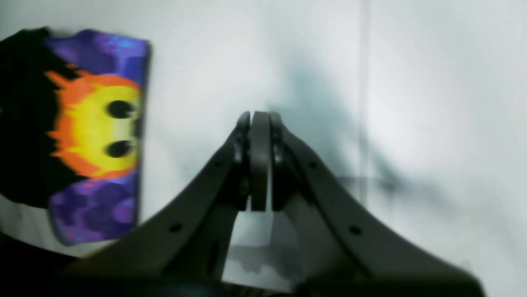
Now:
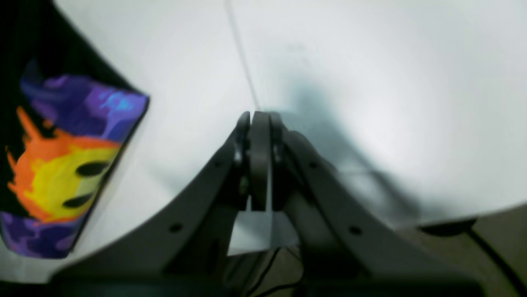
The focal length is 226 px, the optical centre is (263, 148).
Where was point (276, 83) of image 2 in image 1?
[388, 159]
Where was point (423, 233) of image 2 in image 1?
hidden
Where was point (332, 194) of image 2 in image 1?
on the gripper
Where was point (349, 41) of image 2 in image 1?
[478, 144]
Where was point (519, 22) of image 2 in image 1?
out of view
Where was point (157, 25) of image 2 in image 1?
[278, 66]
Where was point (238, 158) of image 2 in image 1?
on the gripper
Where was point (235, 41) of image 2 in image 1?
[357, 107]
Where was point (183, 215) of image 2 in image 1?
on the gripper
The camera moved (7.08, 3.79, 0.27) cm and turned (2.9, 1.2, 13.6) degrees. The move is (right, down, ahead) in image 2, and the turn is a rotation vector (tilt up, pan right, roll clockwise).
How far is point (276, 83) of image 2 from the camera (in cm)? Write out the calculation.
In image 1: (388, 159)
Lens distortion: small
With the camera's turn undone = (388, 159) rotated by (-2.9, -1.2, -13.6) degrees = (382, 141)
Parallax in x = 382 - 276 = 106 px
Pixels from centre = 382 - 263 = 119 px
Depth = (focal length × move right - pixels from centre × move ahead) / parallax = (226 × 7.08 - 119 × 0.27) / 106 = (1600.08 - 32.13) / 106 = 1567.95 / 106 = 14.8 cm
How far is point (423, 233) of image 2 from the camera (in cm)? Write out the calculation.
In image 1: hidden, so can't triangulate
Depth ≈ 81.8 cm
